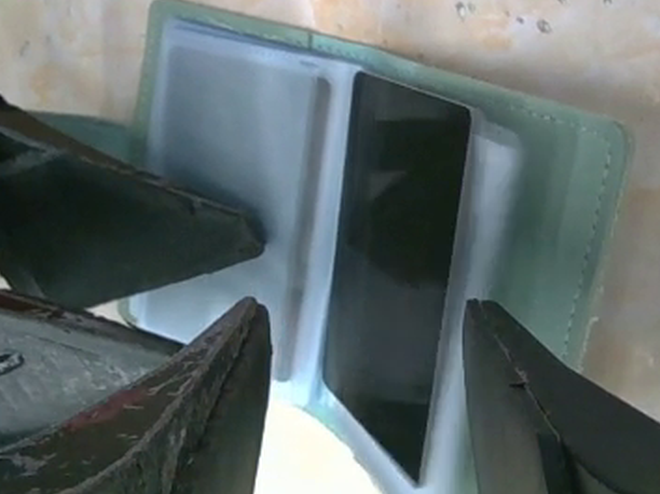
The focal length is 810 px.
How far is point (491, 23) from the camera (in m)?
0.189
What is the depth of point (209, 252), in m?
0.221
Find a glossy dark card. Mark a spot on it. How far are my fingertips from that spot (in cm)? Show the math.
Where the fingertips would meet: pixel (368, 312), depth: about 14.9 cm
Glossy dark card: pixel (409, 135), depth: about 18.1 cm
Ahead = object depth - fingertip depth = 18.1 - 14.9 = 3.2 cm
Right of the fingertips: about 0.8 cm
Down from the fingertips: about -3.5 cm
Distance = sqrt(ahead^2 + right^2 + down^2) = sqrt(3.2^2 + 0.8^2 + (-3.5)^2) = 4.8 cm
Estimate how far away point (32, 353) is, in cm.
15.9
